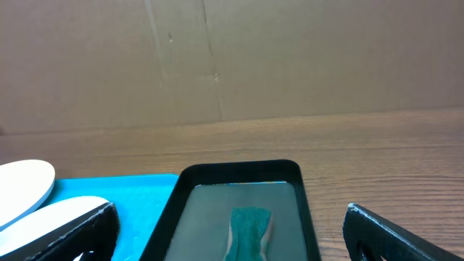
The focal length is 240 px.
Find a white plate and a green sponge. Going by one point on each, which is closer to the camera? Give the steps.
White plate: at (26, 175), depth ≈ 47.5 cm
Green sponge: at (250, 218), depth ≈ 29.0 cm
Compare the depths: 29.0 < 47.5
Closer to the camera: green sponge
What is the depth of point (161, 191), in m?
0.41
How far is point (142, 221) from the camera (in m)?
0.35
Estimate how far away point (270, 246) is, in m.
0.28
